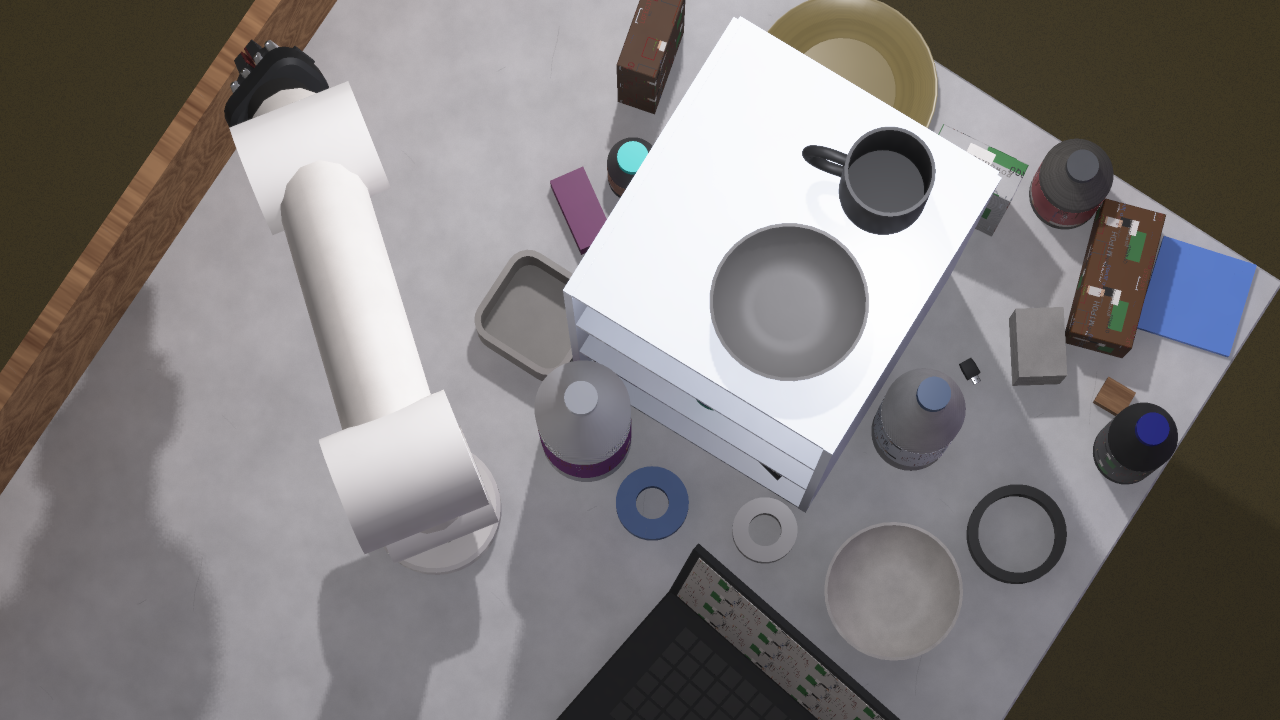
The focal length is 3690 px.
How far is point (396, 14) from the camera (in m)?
3.644
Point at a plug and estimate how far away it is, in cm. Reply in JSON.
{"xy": [970, 370], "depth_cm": 358.7}
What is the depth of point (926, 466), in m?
3.570
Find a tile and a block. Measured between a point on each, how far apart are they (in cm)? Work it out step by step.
Tile: pixel (1196, 296), depth ≈ 359.6 cm
Block: pixel (1037, 346), depth ≈ 353.2 cm
Offset across the image ≈ 16.9 cm
Depth offset = 359.6 - 353.2 = 6.4 cm
Straight-line distance = √(offset across the image² + depth offset²) = √(16.9² + 6.4²) = 18.1 cm
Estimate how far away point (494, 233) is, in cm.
361.4
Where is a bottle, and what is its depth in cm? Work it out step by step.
Location: (1071, 184)
Edge pixels: (1041, 164), (1100, 203)
Size in pixels = √((1100 - 1041)² + (203 - 164)²) = 71 px
Physical size ≈ 6.7 cm
Depth = focal length × physical size / size in pixels = 3690 × 6.7 / 71 = 348.2 cm
